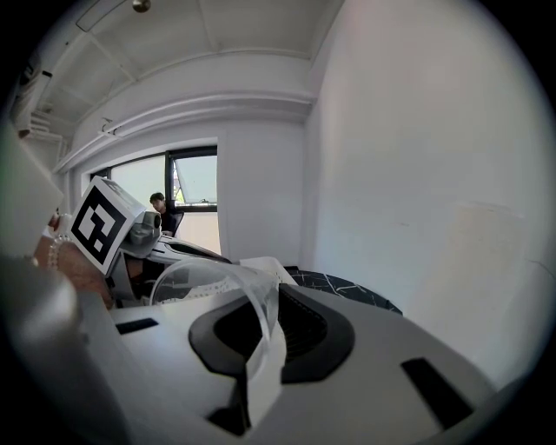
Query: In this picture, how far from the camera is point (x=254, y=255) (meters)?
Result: 1.73 meters
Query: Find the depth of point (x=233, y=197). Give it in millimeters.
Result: 1541 millimeters
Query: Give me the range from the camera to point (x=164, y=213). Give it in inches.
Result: 60 inches
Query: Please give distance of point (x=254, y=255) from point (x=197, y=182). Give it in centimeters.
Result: 135 centimeters
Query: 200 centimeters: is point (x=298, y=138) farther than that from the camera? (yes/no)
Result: no
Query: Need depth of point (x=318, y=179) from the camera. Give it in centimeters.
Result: 110 centimeters
